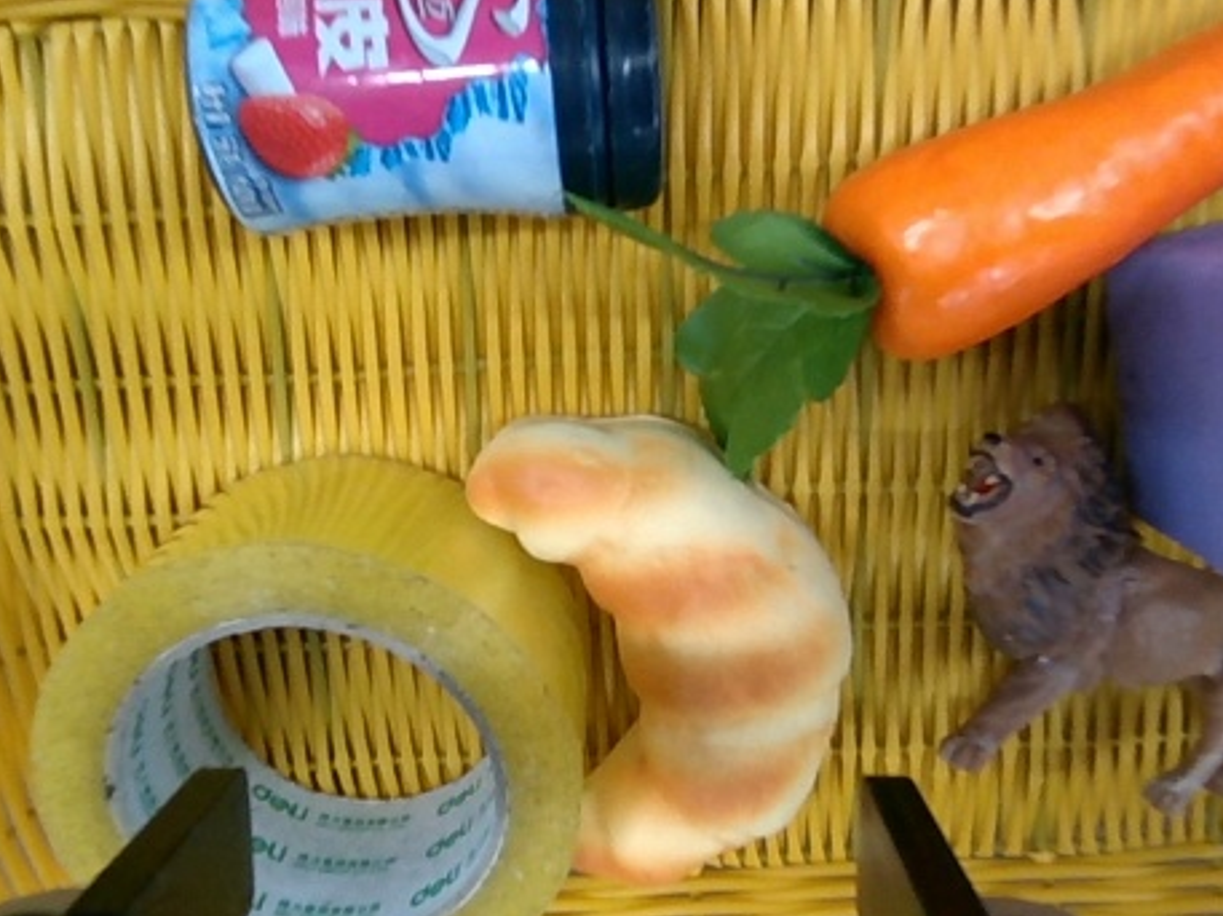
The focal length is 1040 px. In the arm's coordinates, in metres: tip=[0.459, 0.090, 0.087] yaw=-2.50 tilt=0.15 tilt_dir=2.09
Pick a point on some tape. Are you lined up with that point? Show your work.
Tape: pixel (386, 901)
Where the gripper would land: (584, 621)
Gap right in the picture ≈ -0.044 m
Gap up in the picture ≈ -0.063 m
Picture right, in the arm's axes = (cos(yaw), sin(yaw)) = (cos(-2.50), sin(-2.50)) = (-0.801, -0.598)
Picture up, in the arm's axes = (-sin(yaw), cos(yaw)) = (0.598, -0.801)
Move = gap right · picture right + gap up · picture up = -0.044 · (-0.801, -0.598) + (-0.063) · (0.598, -0.801) = (-0.002, 0.077) m
Target = tip + move = (0.459, 0.090) + (-0.002, 0.077) = (0.457, 0.167) m
Length of the move = √((-0.002)² + 0.077²) = 0.077 m
Lined up (within 0.02 m)? 0.077 ≥ 0.02, so no
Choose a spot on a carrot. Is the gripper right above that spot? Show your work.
Carrot: pixel (980, 223)
Where the gripper would land: (584, 621)
Gap right in the picture ≈ 0.075 m
Gap up in the picture ≈ 0.085 m
Picture right, in the arm's axes = (cos(yaw), sin(yaw)) = (cos(-2.50), sin(-2.50)) = (-0.801, -0.598)
Picture up, in the arm's axes = (-sin(yaw), cos(yaw)) = (0.598, -0.801)
Move = gap right · picture right + gap up · picture up = 0.075 · (-0.801, -0.598) + 0.085 · (0.598, -0.801) = (-0.009, -0.113) m
Target = tip + move = (0.459, 0.090) + (-0.009, -0.113) = (0.450, -0.023) m
Length of the move = √((-0.009)² + (-0.113)²) = 0.113 m
Lined up (within 0.02 m)? 0.113 ≥ 0.02, so no
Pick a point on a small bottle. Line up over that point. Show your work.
Small bottle: pixel (475, 81)
Where the gripper would land: (584, 621)
Gap right in the picture ≈ -0.014 m
Gap up in the picture ≈ 0.110 m
Picture right, in the arm's axes = (cos(yaw), sin(yaw)) = (cos(-2.50), sin(-2.50)) = (-0.801, -0.598)
Picture up, in the arm's axes = (-sin(yaw), cos(yaw)) = (0.598, -0.801)
Move = gap right · picture right + gap up · picture up = -0.014 · (-0.801, -0.598) + 0.110 · (0.598, -0.801) = (0.077, -0.080) m
Target = tip + move = (0.459, 0.090) + (0.077, -0.080) = (0.536, 0.010) m
Length of the move = √(0.077² + (-0.080)²) = 0.111 m
Already lined up (within 0.02 m)? 0.111 ≥ 0.02, so no
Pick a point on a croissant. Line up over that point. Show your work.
Croissant: pixel (723, 598)
Where the gripper would land: (584, 621)
Gap right in the picture ≈ 0.030 m
Gap up in the picture ≈ 0.011 m
Picture right, in the arm's axes = (cos(yaw), sin(yaw)) = (cos(-2.50), sin(-2.50)) = (-0.801, -0.598)
Picture up, in the arm's axes = (-sin(yaw), cos(yaw)) = (0.598, -0.801)
Move = gap right · picture right + gap up · picture up = 0.030 · (-0.801, -0.598) + 0.011 · (0.598, -0.801) = (-0.017, -0.027) m
Target = tip + move = (0.459, 0.090) + (-0.017, -0.027) = (0.442, 0.063) m
Length of the move = √((-0.017)² + (-0.027)²) = 0.032 m
Already lined up (within 0.02 m)? 0.032 ≥ 0.02, so no
